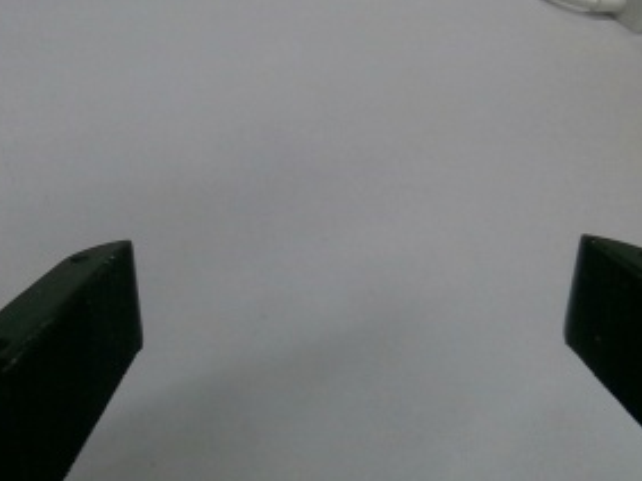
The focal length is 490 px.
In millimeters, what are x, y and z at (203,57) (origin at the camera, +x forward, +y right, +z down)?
(212, -52, -81)

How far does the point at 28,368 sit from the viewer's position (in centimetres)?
6.0

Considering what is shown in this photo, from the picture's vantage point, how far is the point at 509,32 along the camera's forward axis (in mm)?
288

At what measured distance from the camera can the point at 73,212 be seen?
0.15 meters

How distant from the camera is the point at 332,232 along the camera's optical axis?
0.548ft

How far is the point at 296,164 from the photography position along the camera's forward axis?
18.4 centimetres

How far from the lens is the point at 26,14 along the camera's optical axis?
0.20 meters

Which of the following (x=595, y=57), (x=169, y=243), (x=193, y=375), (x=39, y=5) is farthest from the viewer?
(x=595, y=57)

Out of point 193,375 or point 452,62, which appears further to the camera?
point 452,62

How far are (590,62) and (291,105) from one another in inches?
7.54

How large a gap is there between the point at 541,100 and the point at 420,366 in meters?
0.17

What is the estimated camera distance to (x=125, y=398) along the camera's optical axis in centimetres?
12.1

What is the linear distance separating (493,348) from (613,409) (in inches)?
1.49

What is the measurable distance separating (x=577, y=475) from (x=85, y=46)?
231mm

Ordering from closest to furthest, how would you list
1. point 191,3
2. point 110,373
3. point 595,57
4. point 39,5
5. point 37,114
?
point 110,373 → point 37,114 → point 39,5 → point 191,3 → point 595,57

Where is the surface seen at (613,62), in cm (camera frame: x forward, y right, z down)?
(29.1, 17.1, -10.5)

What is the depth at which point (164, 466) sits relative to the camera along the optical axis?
0.373 feet

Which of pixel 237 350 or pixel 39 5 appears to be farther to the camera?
pixel 39 5

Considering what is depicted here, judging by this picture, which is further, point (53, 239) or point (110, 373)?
point (53, 239)

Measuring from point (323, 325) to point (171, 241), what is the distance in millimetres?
54

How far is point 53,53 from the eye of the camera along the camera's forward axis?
0.635 feet

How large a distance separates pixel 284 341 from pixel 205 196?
5.8 centimetres

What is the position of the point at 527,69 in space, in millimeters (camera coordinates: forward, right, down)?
(265, 111, -92)
